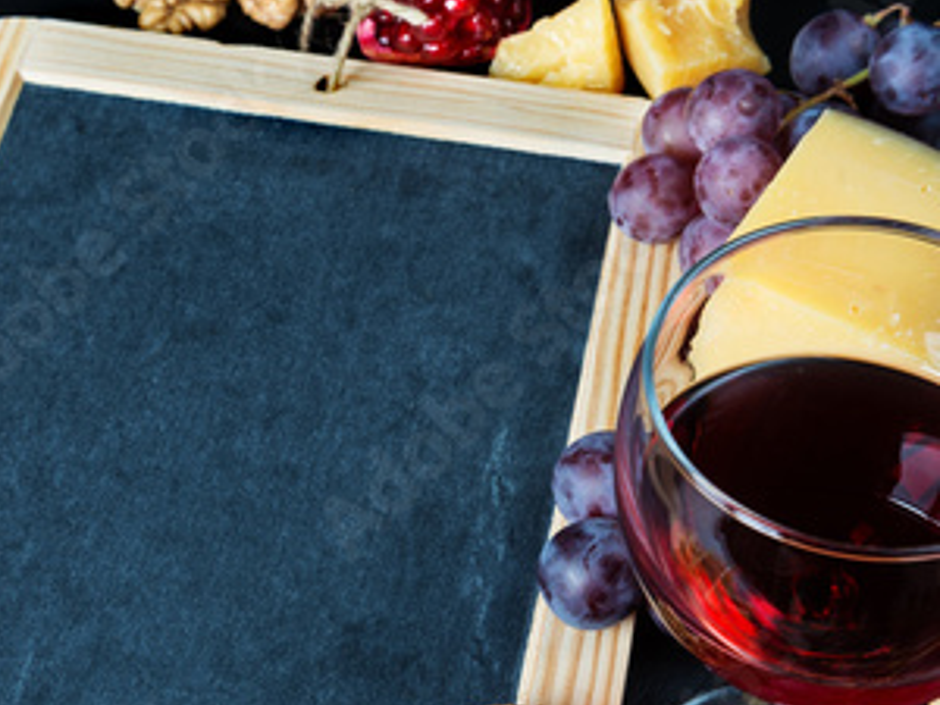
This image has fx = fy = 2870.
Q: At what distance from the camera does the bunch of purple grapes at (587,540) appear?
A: 0.655 m
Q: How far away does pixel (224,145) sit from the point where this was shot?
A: 0.776 m
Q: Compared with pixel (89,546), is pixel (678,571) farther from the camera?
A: No
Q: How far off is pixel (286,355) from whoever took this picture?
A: 0.728 m
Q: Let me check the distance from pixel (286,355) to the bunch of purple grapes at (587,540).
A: 0.113 m
